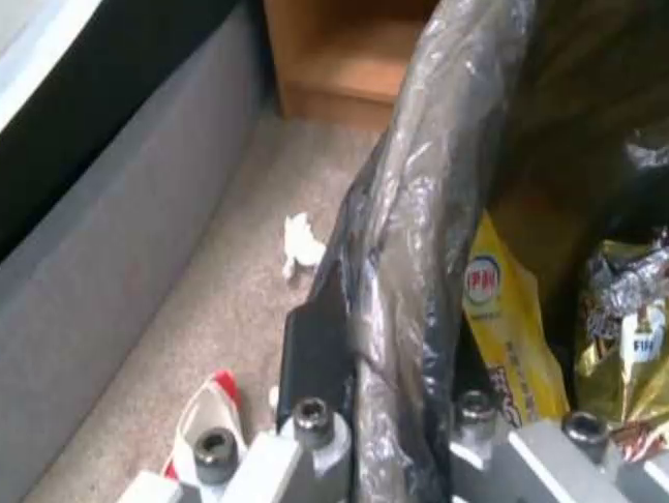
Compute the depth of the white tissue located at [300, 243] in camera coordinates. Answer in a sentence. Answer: I'd say 778 mm.
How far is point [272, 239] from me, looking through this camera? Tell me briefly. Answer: Approximately 812 mm.
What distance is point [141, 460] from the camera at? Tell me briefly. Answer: 617 mm or so.
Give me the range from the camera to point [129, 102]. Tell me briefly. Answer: 670 mm or so.
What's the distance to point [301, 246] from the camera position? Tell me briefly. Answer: Looks like 775 mm.
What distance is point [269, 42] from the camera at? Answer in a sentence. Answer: Point [269, 42] sits about 966 mm away.
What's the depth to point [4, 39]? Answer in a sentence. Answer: The camera is 481 mm from point [4, 39].
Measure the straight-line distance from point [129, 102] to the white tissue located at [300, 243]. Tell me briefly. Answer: About 279 mm, straight-line.
